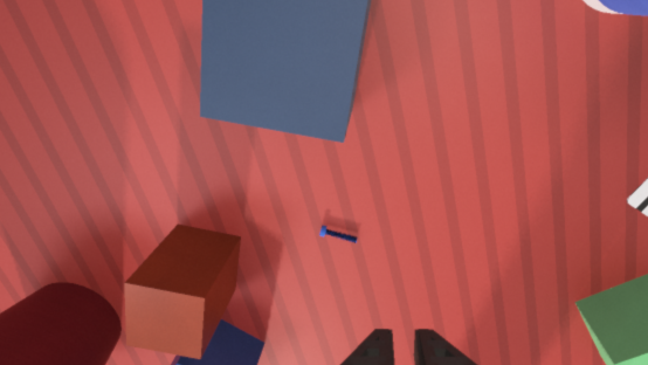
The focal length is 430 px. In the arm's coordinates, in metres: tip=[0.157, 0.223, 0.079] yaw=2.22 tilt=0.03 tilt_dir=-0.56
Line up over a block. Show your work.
Block: at (281, 47)
Spot straight below the gripper: (394, 199)
Gap right in the image ≈ -0.042 m
Gap up in the image ≈ 0.085 m
Image right, in the arm's axes = (cos(yaw), sin(yaw)) = (cos(2.22), sin(2.22)) = (-0.605, 0.797)
Image up, in the arm's axes = (-sin(yaw), cos(yaw)) = (-0.797, -0.605)
Move = gap right × image right + gap up × image up = -0.042 × (-0.605, 0.797) + 0.085 × (-0.797, -0.605) = (-0.042, -0.085) m
Goal = tip + move = (0.157, 0.223) + (-0.042, -0.085) = (0.115, 0.138) m
Distance to move = √((-0.042)² + (-0.085)²) = 0.095 m
Lined up before the move (within 0.02 m)? 0.095 ≥ 0.02, so no
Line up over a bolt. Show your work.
Bolt: at (337, 234)
Spot straight below the gripper: (394, 199)
Gap right in the image ≈ -0.031 m
Gap up in the image ≈ -0.019 m
Image right, in the arm's axes = (cos(yaw), sin(yaw)) = (cos(2.22), sin(2.22)) = (-0.605, 0.797)
Image up, in the arm's axes = (-sin(yaw), cos(yaw)) = (-0.797, -0.605)
Move = gap right × image right + gap up × image up = -0.031 × (-0.605, 0.797) + (-0.019) × (-0.797, -0.605) = (0.034, -0.013) m
Goal = tip + move = (0.157, 0.223) + (0.034, -0.013) = (0.191, 0.210) m
Distance to move = √(0.034² + (-0.013)²) = 0.036 m
Lined up before the move (within 0.02 m)? 0.036 ≥ 0.02, so no
